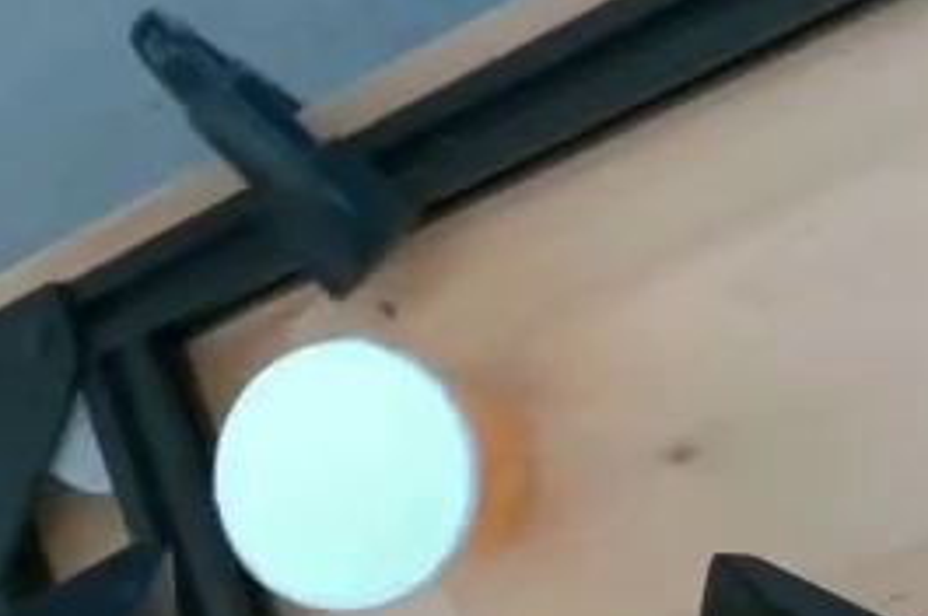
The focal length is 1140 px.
Question: Can the hand, opened 6 cm, get around the white cap @ (348, 446)? Write 1 for yes and 0 for no.
Answer: 1

Question: Quick one: depth of the white cap @ (348, 446)? Use a full sentence.
Answer: The scene depth at the white cap @ (348, 446) is 19.1 cm.

